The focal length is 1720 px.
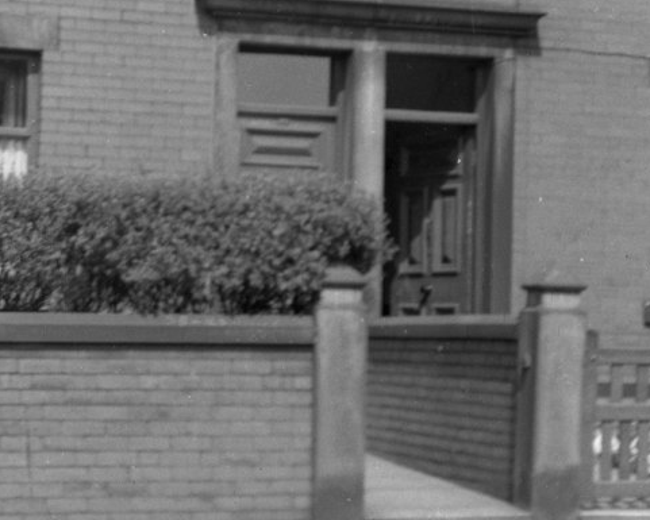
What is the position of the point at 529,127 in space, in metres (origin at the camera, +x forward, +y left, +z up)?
(14.05, -1.67, 1.09)

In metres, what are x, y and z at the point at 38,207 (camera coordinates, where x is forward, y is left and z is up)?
(9.80, 1.64, 0.30)

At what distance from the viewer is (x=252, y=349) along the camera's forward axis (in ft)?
32.8

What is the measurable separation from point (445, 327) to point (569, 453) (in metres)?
1.57

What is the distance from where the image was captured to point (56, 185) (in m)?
9.88

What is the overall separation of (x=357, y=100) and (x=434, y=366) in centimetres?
277

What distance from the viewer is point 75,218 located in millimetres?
9864

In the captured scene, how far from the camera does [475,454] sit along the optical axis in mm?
11338

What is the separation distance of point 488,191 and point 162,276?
4.90 m

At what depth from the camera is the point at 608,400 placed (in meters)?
10.7

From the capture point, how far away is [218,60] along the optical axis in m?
13.4

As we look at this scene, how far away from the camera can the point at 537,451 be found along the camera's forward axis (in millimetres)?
10474

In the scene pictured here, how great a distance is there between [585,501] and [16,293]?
369cm

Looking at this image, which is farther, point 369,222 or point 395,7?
point 395,7

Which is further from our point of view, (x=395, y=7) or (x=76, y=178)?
(x=395, y=7)

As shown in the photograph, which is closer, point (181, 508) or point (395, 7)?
point (181, 508)

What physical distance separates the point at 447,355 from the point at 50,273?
307 cm

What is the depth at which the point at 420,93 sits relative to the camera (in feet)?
46.9

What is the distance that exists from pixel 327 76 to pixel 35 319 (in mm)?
5068

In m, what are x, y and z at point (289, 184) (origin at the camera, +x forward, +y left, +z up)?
(10.25, 0.21, 0.45)

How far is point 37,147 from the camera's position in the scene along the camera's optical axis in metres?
13.0
